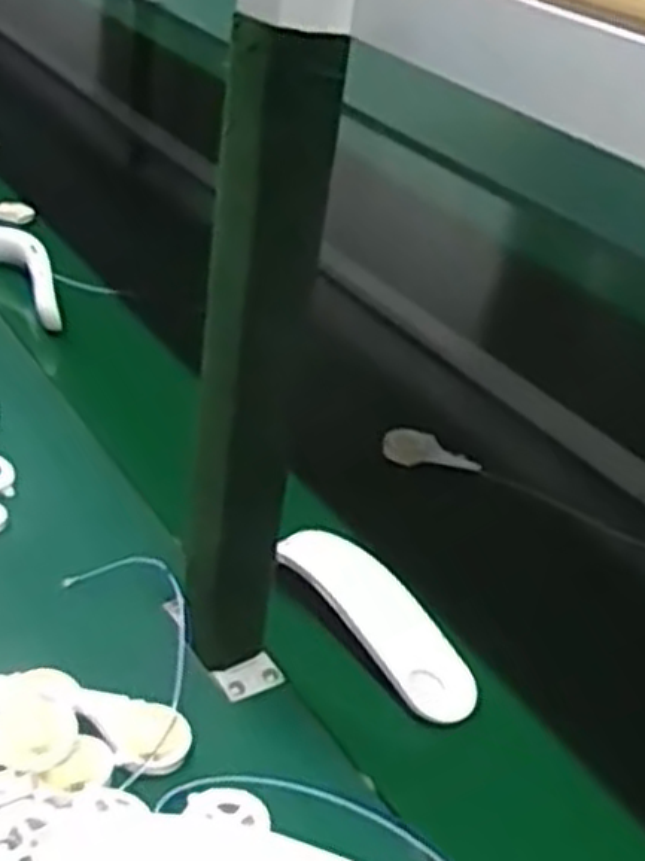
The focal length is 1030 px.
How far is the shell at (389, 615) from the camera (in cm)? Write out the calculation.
Opposite edges: (302, 529), (469, 717)
Actual size ≈ 17.4 cm
Size in the image = sqrt((469 - 302)^2 + (717 - 529)^2) = 251 px
Depth = focal length * actual size / size in the image = 1030 * 17.4 / 251 = 71.4 cm
